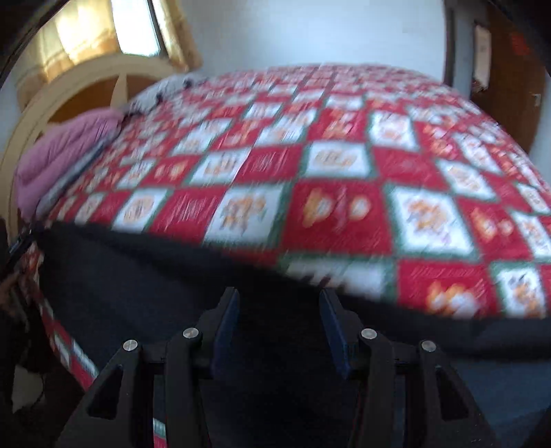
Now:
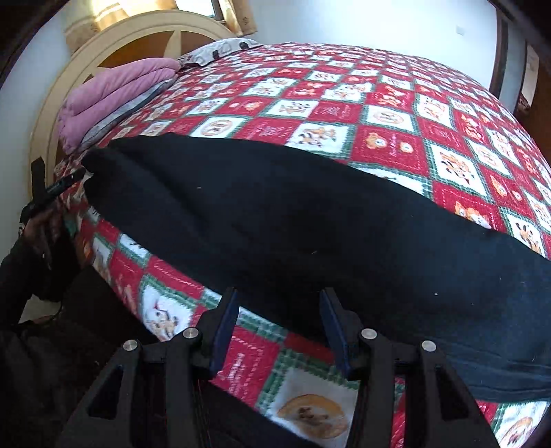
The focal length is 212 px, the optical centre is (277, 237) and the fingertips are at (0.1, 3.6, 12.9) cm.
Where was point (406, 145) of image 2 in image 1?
[359, 203]
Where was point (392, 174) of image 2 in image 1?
[338, 266]
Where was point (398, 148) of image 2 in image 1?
[349, 211]
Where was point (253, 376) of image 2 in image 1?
out of view
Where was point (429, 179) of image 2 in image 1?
[393, 258]
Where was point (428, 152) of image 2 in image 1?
[391, 205]
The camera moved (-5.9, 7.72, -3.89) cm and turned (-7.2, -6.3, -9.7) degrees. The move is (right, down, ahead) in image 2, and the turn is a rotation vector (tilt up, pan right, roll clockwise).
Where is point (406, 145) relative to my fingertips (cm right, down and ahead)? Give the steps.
In image 1: (359, 203)
Lens distortion: too large to triangulate
Estimated depth ≈ 21.6 cm
Right of the camera ≈ 16.5 cm
Down from the camera ≈ -11.8 cm
From the fingertips = (right, down, depth) − fingertips = (16.5, -11.8, 21.6) − (0.1, 3.6, 12.9) = (16.4, -15.4, 8.7) cm
If I closed now, would that point be between the fingertips? no
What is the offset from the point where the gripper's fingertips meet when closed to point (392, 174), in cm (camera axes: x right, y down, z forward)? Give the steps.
In image 1: (338, 266)
Lens distortion: too large to triangulate
Estimated depth ≈ 19.1 cm
Right of the camera ≈ 11.9 cm
Down from the camera ≈ -6.6 cm
From the fingertips = (right, down, depth) − fingertips = (11.9, -6.6, 19.1) − (0.1, 3.6, 12.9) = (11.8, -10.2, 6.2) cm
If I closed now, would that point be between the fingertips? no
